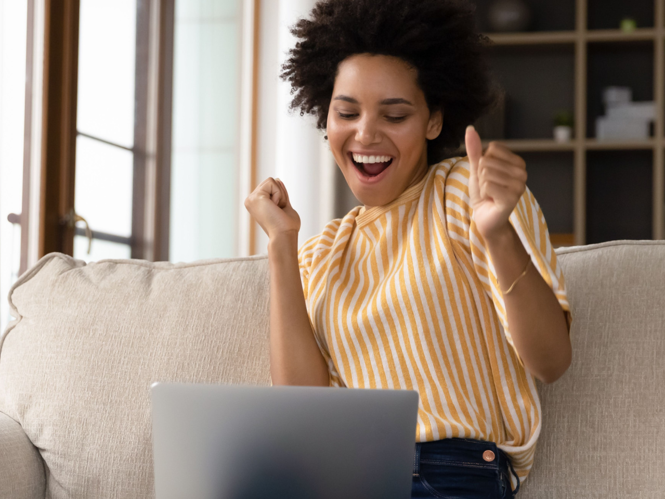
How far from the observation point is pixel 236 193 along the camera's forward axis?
13.2 feet

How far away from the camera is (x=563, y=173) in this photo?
473 centimetres

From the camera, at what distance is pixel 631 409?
1.64 meters

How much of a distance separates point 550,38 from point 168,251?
1.74 m

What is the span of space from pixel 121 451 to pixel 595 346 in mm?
693

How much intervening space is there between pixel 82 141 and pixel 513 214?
6.39 feet

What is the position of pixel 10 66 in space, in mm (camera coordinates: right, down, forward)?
(-798, -454, 2855)

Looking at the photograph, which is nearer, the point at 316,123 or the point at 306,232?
the point at 316,123

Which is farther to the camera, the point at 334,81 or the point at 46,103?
the point at 46,103

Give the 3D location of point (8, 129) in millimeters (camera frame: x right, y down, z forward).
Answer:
(-800, -295, 2844)

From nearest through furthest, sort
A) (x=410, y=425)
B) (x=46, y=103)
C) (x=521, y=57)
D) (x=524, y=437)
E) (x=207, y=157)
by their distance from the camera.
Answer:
1. (x=410, y=425)
2. (x=524, y=437)
3. (x=46, y=103)
4. (x=207, y=157)
5. (x=521, y=57)

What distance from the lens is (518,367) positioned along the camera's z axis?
5.07ft

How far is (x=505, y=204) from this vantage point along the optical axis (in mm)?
1398

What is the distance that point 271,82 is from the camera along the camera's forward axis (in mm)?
4063

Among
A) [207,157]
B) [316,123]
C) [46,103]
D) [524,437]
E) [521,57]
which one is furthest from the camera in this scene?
[521,57]

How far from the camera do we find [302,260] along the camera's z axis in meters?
1.75

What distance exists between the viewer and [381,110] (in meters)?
1.68

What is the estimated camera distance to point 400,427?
1250mm

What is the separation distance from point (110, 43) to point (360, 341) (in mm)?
1986

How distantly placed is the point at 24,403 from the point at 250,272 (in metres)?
0.40

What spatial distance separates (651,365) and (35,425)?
90cm

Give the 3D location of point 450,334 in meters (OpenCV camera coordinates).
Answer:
(0.15, 0.11, 1.52)

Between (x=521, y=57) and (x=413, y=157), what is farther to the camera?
(x=521, y=57)
